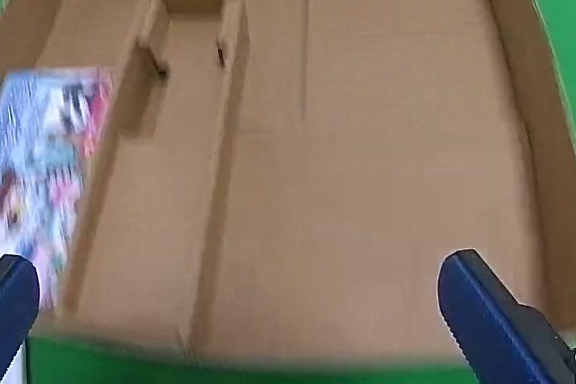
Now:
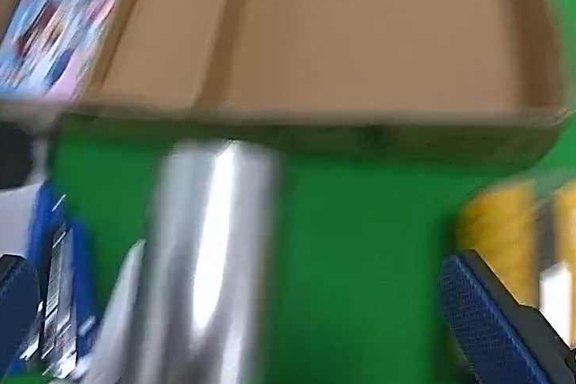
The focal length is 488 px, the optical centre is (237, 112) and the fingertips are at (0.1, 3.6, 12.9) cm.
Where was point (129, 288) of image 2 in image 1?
out of view
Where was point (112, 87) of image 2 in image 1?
[86, 314]
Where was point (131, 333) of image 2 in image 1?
out of view
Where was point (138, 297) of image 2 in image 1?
out of view
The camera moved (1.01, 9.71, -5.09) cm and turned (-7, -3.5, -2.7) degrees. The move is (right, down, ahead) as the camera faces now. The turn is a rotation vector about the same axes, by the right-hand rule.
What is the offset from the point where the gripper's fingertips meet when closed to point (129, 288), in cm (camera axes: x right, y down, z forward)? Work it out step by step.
Match in image 1: out of view, so can't triangulate
Estimated depth: about 29.6 cm
Right of the camera: about -7.0 cm
Down from the camera: about 11.4 cm
From the fingertips = (right, down, depth) - fingertips = (-7.0, 11.4, 29.6) - (0.1, 3.6, 12.9) = (-7.1, 7.8, 16.7) cm
Between the fingers? no
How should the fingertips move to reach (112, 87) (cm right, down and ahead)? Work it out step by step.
Match in image 1: (86, 314)
Lens distortion: too large to triangulate
Estimated depth: about 34.4 cm
Right of the camera: about -9.1 cm
Down from the camera: about -1.8 cm
From the fingertips = (right, down, depth) - fingertips = (-9.1, -1.8, 34.4) - (0.1, 3.6, 12.9) = (-9.2, -5.4, 21.5) cm
Between the fingers? no
